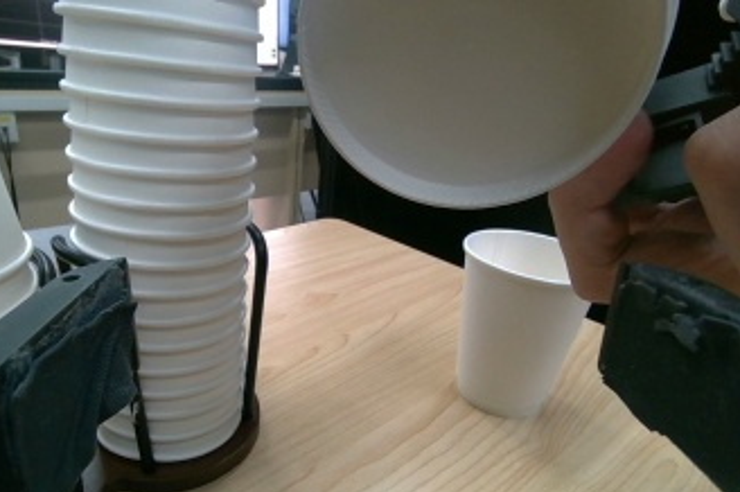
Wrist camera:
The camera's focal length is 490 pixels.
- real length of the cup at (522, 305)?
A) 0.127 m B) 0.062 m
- A
